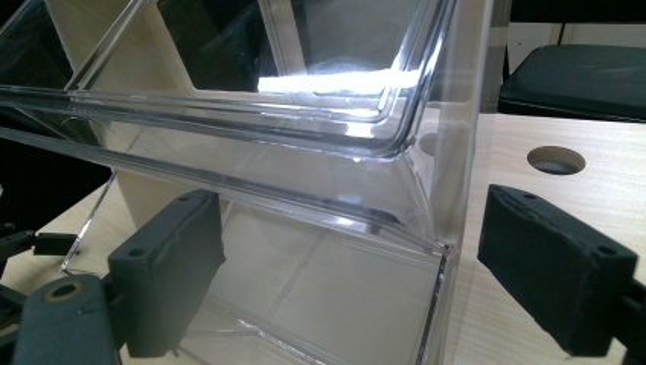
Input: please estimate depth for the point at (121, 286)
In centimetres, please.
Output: Approximately 6.8 centimetres.
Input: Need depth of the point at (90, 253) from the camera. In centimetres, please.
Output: Approximately 37.7 centimetres.
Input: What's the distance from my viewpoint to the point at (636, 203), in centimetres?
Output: Approximately 28.1 centimetres.
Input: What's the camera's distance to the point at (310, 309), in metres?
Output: Approximately 0.266 metres.
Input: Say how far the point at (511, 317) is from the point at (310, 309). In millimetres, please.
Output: Approximately 147 millimetres.
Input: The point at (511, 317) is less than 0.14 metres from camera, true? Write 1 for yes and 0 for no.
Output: 0
